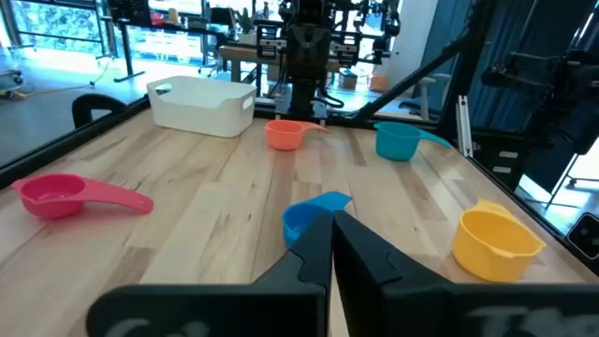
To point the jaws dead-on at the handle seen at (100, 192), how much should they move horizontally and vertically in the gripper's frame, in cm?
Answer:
The in-plane displacement from the gripper axis to the handle seen at (100, 192) amounts to 24.8 cm left and 8.8 cm down.
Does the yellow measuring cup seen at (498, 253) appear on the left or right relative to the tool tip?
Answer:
From what I can see, right.
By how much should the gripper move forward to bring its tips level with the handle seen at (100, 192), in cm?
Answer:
The handle seen at (100, 192) is 22.6 cm ahead.
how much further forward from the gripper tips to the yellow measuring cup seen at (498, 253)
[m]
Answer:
0.158 m ahead.
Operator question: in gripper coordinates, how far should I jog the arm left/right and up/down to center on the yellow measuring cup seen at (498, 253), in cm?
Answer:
The gripper should go 18.5 cm right and 12.3 cm down.
